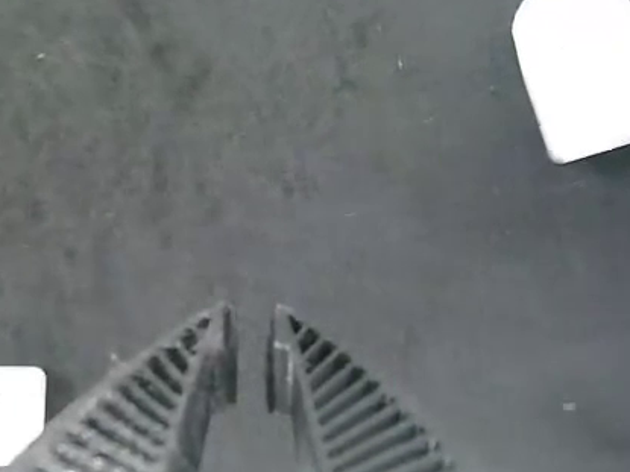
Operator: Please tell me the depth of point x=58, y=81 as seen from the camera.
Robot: about 23.0 centimeters
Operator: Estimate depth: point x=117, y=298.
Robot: about 22.0 centimeters
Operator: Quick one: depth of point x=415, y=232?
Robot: about 21.0 centimeters
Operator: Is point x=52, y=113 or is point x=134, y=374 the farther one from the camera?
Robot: point x=52, y=113
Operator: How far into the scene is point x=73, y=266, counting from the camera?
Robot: about 22.3 centimeters
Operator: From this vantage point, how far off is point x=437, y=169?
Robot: about 21.2 centimeters
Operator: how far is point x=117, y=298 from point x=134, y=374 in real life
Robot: about 12.0 centimeters
